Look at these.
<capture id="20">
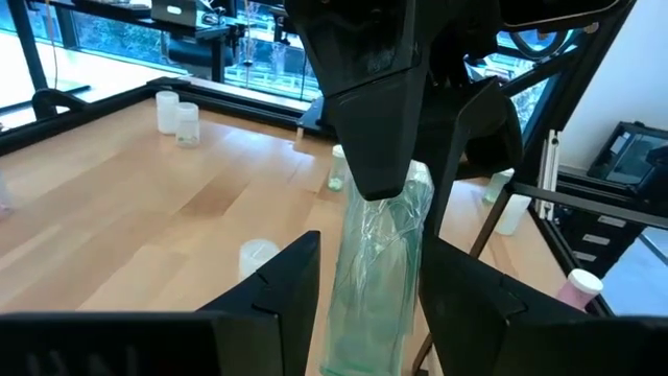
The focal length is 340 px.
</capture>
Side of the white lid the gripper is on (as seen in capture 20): left
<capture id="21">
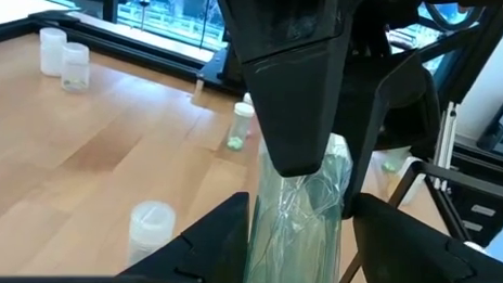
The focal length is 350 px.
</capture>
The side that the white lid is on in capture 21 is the left.
